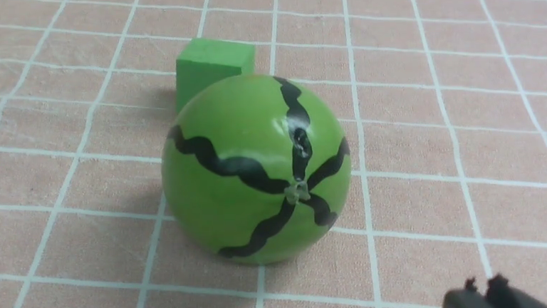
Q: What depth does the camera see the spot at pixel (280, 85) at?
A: Approximately 8.5 inches.
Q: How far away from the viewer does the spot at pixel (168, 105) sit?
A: Approximately 12.6 inches.
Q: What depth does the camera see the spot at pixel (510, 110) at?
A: Approximately 13.0 inches.
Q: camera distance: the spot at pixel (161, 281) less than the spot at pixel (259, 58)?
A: Yes.
